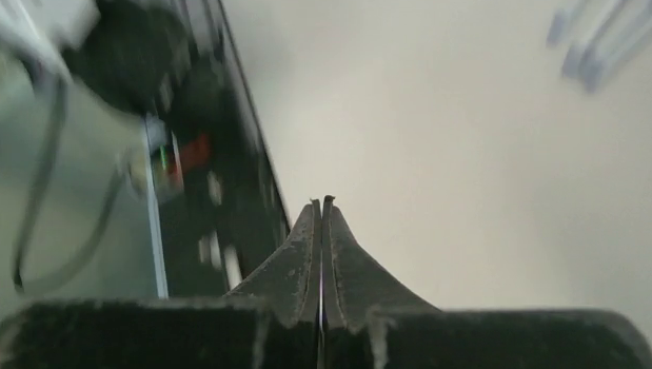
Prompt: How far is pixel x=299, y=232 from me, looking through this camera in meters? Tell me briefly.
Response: Pixel x=299, y=232 sits about 0.116 m away.

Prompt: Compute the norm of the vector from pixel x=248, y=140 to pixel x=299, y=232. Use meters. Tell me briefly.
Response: It's about 0.311 m.

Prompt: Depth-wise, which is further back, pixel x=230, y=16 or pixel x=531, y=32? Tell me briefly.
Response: I'd go with pixel x=230, y=16.

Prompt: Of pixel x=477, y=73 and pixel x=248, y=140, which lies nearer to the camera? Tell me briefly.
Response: pixel x=477, y=73

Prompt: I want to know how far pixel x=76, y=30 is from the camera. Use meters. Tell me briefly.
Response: It's 0.312 m away.

